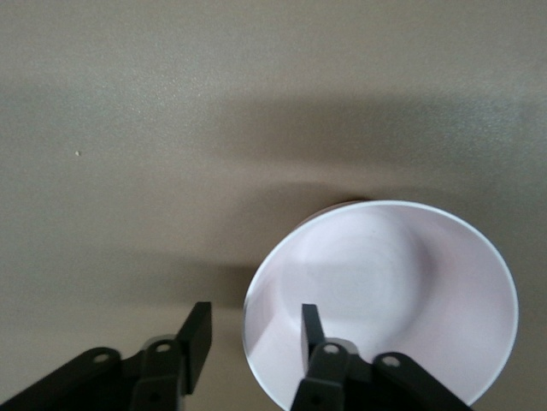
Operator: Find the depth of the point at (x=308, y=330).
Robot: 13.6 centimetres
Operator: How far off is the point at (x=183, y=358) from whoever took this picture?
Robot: 11.8 centimetres
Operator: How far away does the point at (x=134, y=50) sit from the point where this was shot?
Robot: 15.7 centimetres
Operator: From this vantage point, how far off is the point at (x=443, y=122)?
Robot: 16.3 centimetres
